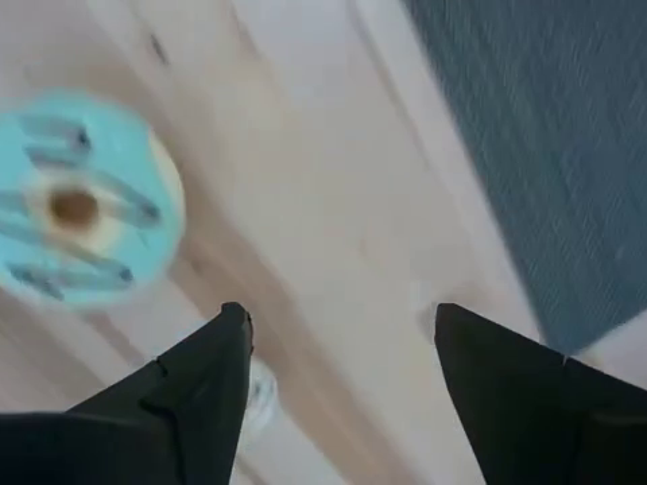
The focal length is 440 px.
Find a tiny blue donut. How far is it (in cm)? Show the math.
Location: (66, 206)
Endpoints: (26, 105), (108, 303)
Span in the image = sqrt((108 - 26)^2 + (303 - 105)^2) = 214 px
Physical span ≈ 7.6 cm
Distance = focal length * physical span / span in the image = 440 * 7.6 / 214 = 15.6 cm
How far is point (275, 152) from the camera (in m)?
0.19
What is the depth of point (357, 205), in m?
0.21
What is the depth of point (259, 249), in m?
0.21
